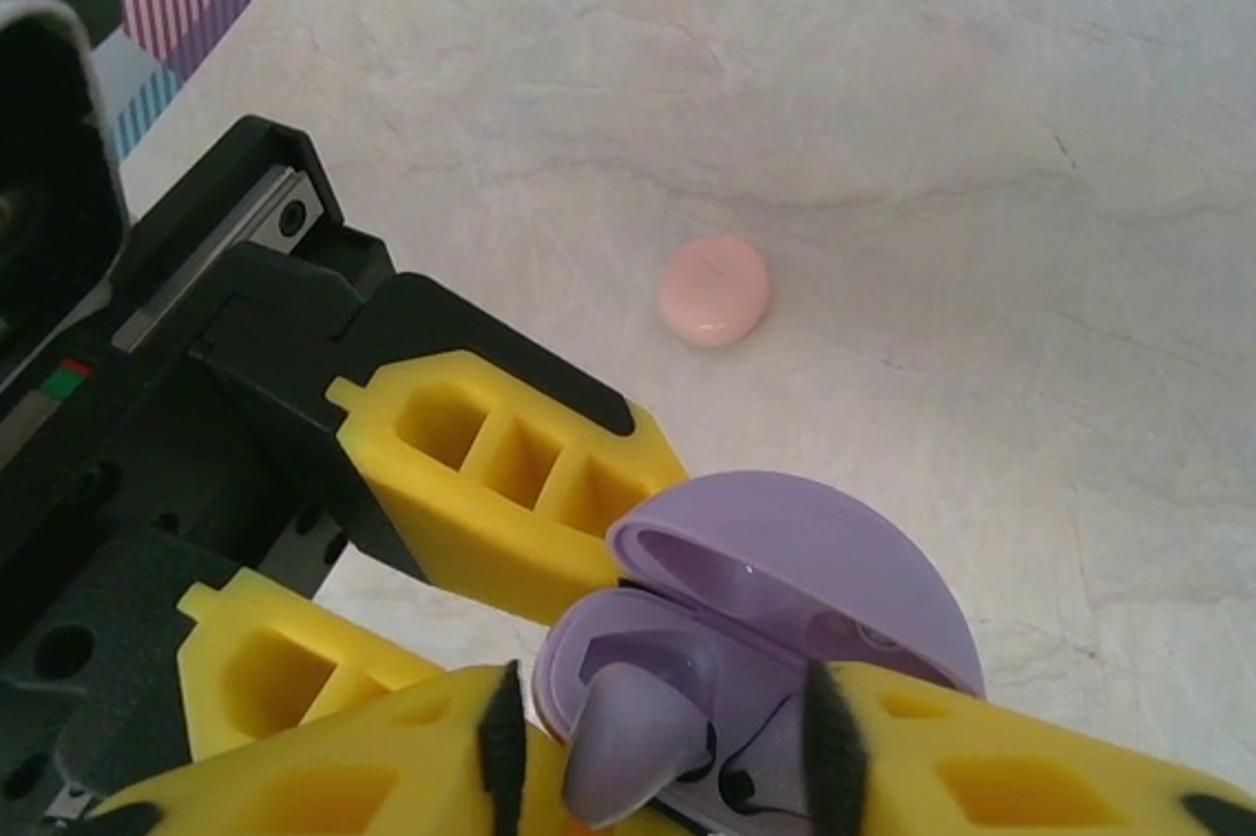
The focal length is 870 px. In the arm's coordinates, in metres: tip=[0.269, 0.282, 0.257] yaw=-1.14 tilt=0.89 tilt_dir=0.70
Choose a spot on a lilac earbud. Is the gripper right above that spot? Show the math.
Lilac earbud: pixel (626, 708)
Spot straight below the gripper: (671, 709)
Offset right in the picture ≈ -0.004 m
Offset up in the picture ≈ 0.000 m
Picture right, in the arm's axes = (cos(yaw), sin(yaw)) = (cos(-1.14), sin(-1.14)) = (0.418, -0.909)
Picture up, in the arm's axes = (-sin(yaw), cos(yaw)) = (0.909, 0.418)
Move = offset right · picture right + offset up · picture up = -0.004 · (0.418, -0.909) + 0.000 · (0.909, 0.418) = (-0.002, 0.004) m
Goal = tip + move = (0.269, 0.282) + (-0.002, 0.004) = (0.267, 0.286) m
Distance to move = √((-0.002)² + 0.004²) = 0.004 m
Lined up (within 0.02 m)? 0.004 < 0.02, so yes
